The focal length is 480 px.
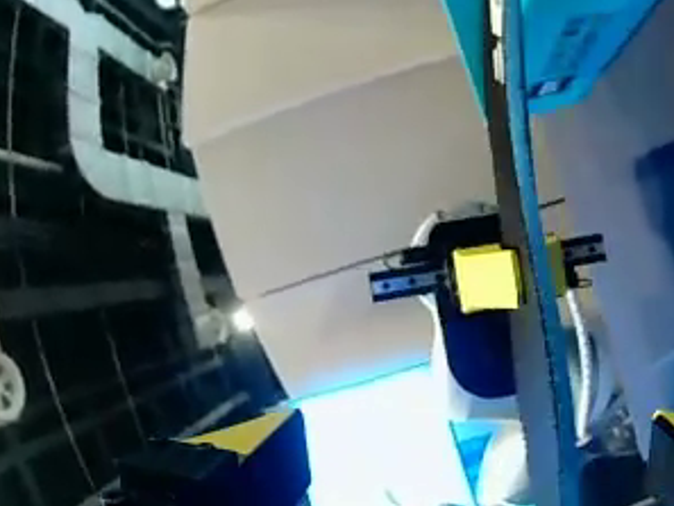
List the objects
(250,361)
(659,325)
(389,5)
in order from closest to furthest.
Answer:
(659,325), (389,5), (250,361)

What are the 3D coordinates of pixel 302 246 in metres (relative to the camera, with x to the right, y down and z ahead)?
(-0.140, -0.027, 1.942)

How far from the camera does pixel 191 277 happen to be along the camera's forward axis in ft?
21.63

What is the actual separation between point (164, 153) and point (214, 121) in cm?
504.0

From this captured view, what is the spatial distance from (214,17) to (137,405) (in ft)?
14.96

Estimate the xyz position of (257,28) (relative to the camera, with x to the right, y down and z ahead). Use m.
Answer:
(-0.407, -0.975, 1.959)

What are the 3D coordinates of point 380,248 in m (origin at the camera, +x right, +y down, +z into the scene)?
(0.171, -0.018, 1.895)

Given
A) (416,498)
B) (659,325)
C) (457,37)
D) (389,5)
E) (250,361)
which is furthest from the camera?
(250,361)

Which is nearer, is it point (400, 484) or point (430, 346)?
point (400, 484)

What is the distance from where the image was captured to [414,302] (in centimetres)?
191.9

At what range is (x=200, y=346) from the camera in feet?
21.34

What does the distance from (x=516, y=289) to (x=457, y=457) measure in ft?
5.67

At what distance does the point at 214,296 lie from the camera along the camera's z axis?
22.149 feet

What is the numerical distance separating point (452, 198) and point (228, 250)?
95.4 centimetres

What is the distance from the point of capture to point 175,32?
587.7 centimetres

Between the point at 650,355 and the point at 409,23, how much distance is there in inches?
63.10

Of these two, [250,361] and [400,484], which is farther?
[250,361]

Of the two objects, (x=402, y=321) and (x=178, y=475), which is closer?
(x=178, y=475)

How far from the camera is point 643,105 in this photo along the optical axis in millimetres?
413

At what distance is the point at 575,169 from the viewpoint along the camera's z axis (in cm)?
70.5

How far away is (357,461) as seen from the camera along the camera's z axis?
1772 millimetres

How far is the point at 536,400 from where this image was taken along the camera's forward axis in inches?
6.47

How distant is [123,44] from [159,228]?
8.262 feet
